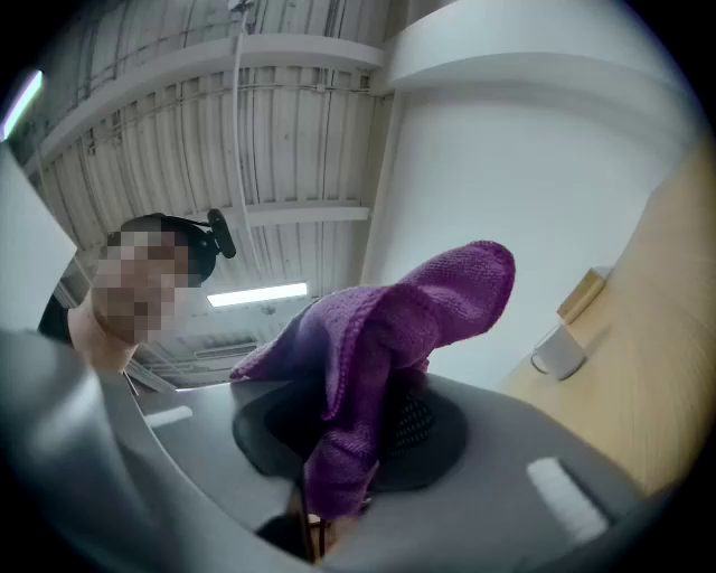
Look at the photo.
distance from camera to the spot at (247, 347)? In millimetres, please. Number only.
3024
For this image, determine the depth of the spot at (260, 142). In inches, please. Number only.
46.8
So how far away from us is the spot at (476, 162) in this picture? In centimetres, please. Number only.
74.9
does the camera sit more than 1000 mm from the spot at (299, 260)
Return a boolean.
True
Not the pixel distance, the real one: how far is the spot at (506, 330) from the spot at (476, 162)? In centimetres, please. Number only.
99.0
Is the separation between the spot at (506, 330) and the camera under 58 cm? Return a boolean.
False
